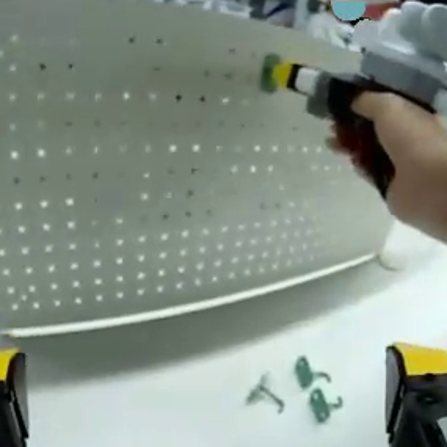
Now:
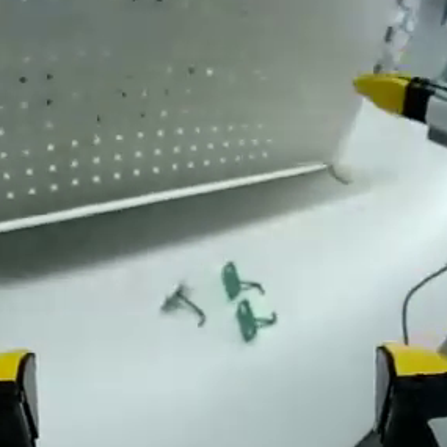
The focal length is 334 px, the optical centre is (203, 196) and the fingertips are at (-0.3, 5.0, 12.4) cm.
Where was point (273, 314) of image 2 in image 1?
[339, 398]
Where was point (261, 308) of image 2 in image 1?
[330, 394]
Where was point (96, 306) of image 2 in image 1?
[183, 400]
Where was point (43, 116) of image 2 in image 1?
[113, 213]
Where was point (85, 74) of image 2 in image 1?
[151, 172]
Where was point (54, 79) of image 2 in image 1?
[124, 176]
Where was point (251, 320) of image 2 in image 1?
[324, 405]
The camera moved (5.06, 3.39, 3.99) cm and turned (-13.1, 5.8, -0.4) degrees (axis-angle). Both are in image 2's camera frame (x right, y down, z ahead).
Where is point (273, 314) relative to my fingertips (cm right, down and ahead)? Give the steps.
Match in image 1: (339, 398)
Lens distortion: too large to triangulate
Depth by eye ~ 33.0 cm
Right of the camera ~ 7.4 cm
Down from the camera ~ 12.3 cm
From the fingertips = (right, down, depth) - fingertips = (7.4, 12.3, 33.0) - (-0.3, 5.0, 12.4) = (7.7, 7.3, 20.6) cm
Would the fingertips close on that exact spot? no
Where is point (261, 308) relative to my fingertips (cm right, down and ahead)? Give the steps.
Match in image 1: (330, 394)
Lens distortion: too large to triangulate
Depth by eye ~ 33.4 cm
Right of the camera ~ 6.2 cm
Down from the camera ~ 11.8 cm
From the fingertips = (right, down, depth) - fingertips = (6.2, 11.8, 33.4) - (-0.3, 5.0, 12.4) = (6.5, 6.8, 21.0) cm
Would the fingertips close on that exact spot? no
